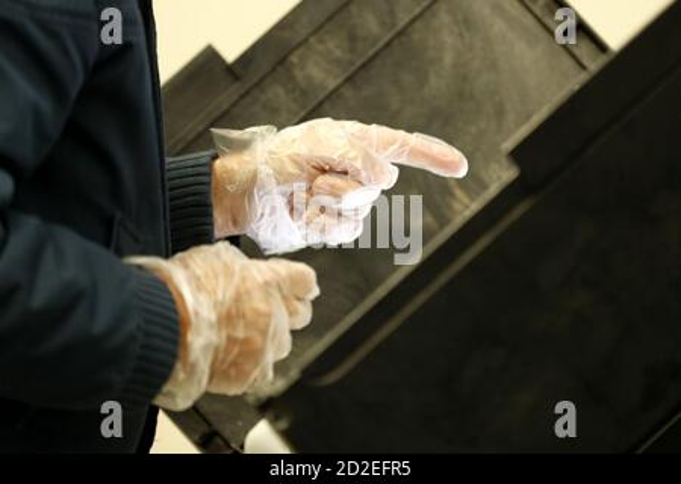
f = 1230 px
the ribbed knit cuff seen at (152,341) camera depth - 0.773 meters.
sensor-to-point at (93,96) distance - 0.819 meters.
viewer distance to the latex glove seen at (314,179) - 1.059 meters.
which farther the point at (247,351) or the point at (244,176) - The point at (244,176).
